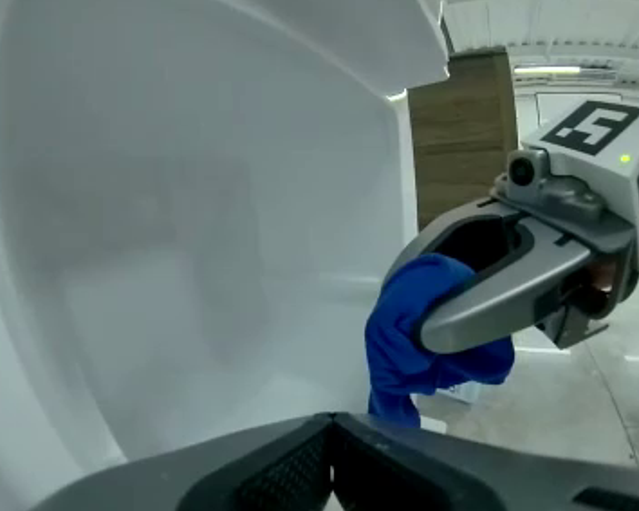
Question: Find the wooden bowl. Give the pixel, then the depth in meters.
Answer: I can't answer that: there isn't a wooden bowl in the photo.

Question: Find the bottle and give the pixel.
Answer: The camera can't see the bottle from here.

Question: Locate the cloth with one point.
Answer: 414,347

